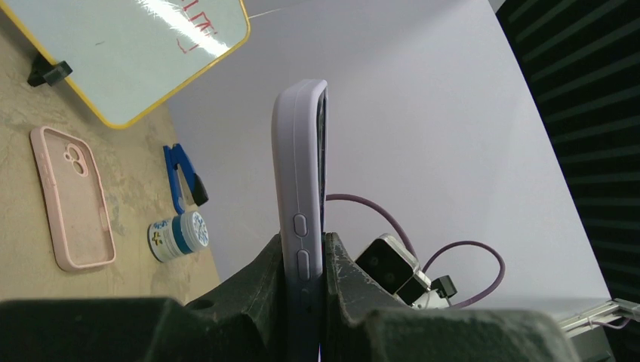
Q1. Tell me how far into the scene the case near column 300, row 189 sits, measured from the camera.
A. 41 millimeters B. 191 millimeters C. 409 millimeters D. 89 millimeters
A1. D

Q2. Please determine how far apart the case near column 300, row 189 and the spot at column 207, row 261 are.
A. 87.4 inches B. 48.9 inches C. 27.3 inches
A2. C

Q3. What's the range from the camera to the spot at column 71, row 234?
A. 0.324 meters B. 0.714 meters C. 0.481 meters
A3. A

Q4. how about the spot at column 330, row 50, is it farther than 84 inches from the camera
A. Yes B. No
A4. B

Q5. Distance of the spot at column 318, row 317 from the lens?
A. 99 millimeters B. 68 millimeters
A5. A

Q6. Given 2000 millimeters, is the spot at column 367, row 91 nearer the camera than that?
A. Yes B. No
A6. A

